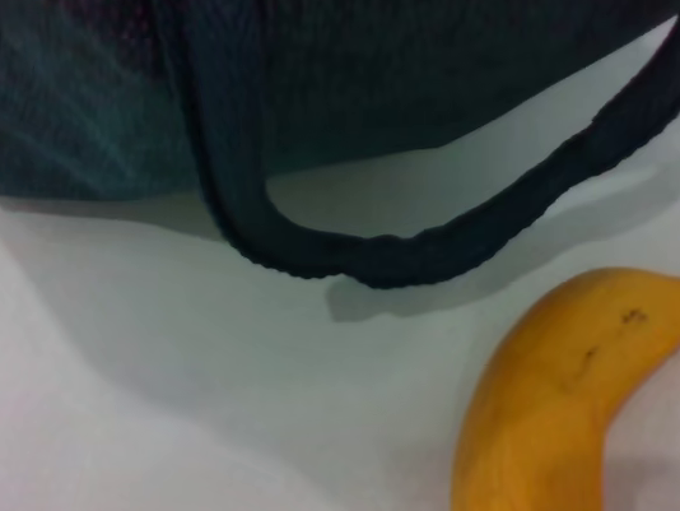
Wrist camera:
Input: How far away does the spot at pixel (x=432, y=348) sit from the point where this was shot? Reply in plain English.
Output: Somewhere near 22.1 cm.
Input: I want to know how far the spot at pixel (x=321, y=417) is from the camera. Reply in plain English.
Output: Close to 21.0 cm.
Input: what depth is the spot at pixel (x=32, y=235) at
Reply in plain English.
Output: The spot at pixel (x=32, y=235) sits about 23.6 cm away.
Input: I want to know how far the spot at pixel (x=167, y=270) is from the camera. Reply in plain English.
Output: I'd say 23.2 cm.
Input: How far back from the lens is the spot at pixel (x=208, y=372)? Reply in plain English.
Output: About 21.6 cm.
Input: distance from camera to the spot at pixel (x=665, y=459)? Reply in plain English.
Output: Depth: 20.8 cm.
